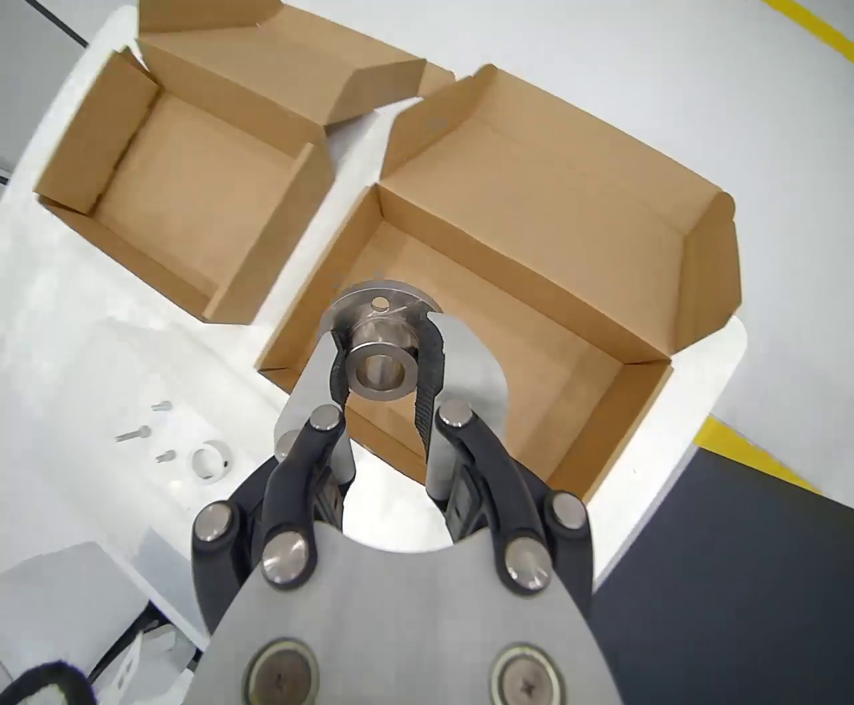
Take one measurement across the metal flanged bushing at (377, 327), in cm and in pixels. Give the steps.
True span ~ 5.0 cm
Edges: (356, 393), (392, 281)
Span in the image = sqrt((392 - 356)**2 + (393 - 281)**2) = 118 px
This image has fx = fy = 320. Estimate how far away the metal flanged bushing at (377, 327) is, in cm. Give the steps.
Distance = focal length * true span / span in the image = 320 * 5.0 / 118 = 13.6 cm
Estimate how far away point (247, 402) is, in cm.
38.5
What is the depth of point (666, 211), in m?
0.367
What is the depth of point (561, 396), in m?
0.337
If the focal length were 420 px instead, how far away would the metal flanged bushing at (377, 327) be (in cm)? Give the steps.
Distance = focal length * true span / span in the image = 420 * 5.0 / 118 = 17.8 cm
